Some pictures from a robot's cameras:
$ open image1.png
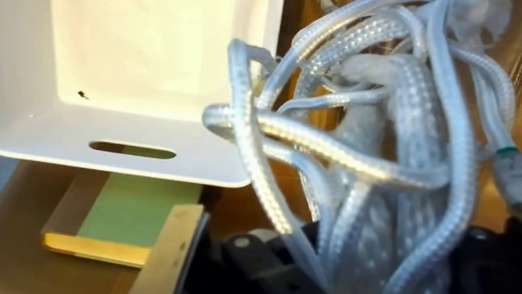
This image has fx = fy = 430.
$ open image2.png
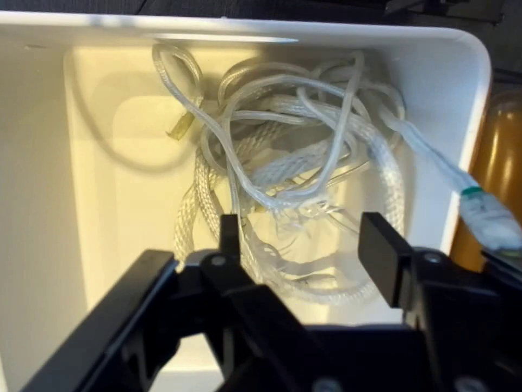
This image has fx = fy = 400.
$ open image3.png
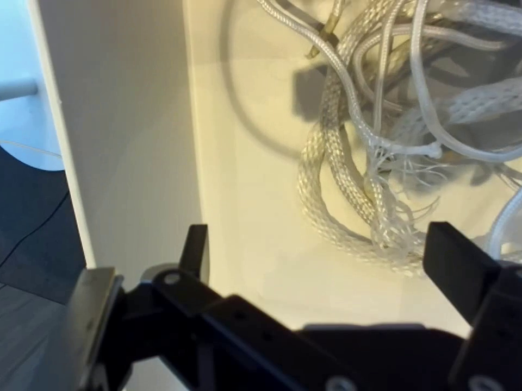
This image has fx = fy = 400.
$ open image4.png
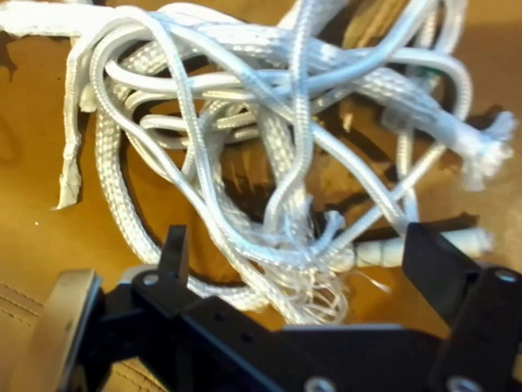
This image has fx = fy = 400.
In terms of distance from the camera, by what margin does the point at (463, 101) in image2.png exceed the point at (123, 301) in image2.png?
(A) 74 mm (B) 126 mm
B
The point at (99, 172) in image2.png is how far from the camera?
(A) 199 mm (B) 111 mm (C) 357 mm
C
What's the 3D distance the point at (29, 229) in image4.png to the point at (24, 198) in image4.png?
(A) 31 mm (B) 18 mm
B
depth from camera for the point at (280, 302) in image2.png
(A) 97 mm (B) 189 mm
A
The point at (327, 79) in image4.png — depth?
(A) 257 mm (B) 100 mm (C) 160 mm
C
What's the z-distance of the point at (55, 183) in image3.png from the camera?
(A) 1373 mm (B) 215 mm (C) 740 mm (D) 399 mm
A
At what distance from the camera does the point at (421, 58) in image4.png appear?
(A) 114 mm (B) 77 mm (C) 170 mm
C
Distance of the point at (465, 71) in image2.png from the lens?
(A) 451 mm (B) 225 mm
B
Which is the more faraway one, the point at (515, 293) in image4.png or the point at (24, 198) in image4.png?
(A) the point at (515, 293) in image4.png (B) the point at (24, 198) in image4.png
B
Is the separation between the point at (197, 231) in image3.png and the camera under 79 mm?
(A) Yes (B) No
B
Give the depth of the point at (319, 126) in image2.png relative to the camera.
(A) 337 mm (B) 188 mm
A
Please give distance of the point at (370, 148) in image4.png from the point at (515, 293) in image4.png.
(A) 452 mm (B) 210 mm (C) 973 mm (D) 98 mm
D
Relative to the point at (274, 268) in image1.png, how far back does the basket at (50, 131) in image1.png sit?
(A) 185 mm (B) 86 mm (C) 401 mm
C
